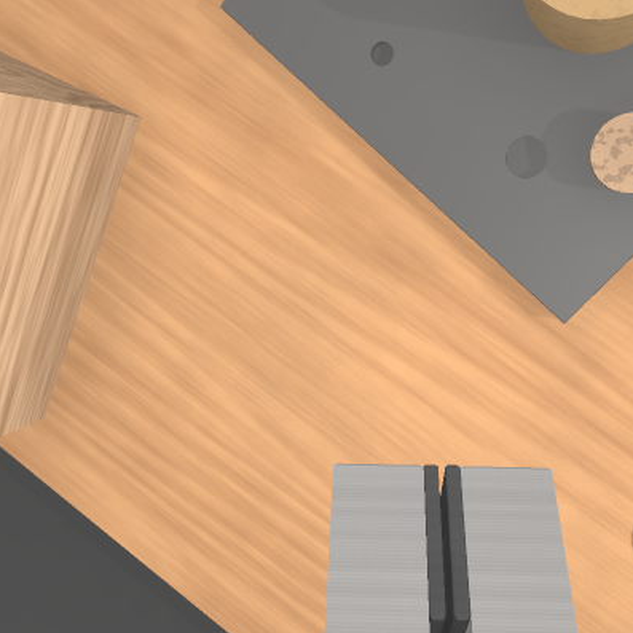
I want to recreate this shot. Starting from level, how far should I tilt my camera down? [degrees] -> 70°.
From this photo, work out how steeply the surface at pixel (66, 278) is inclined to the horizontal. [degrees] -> 90°.
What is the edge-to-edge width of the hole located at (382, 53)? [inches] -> 0.4 inches.
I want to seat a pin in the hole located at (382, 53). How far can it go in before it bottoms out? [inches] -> 0.2 inches.
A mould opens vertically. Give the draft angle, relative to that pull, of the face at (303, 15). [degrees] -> 90°.
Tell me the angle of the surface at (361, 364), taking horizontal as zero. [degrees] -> 0°.
